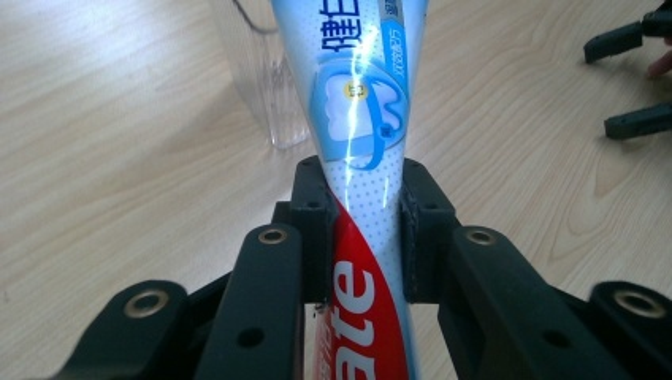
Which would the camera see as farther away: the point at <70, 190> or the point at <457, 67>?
the point at <457, 67>
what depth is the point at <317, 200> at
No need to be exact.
8 centimeters
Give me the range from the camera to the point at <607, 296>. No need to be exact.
6 centimeters
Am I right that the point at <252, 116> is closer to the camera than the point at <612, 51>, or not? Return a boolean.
true
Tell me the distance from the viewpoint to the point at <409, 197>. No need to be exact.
9 centimeters
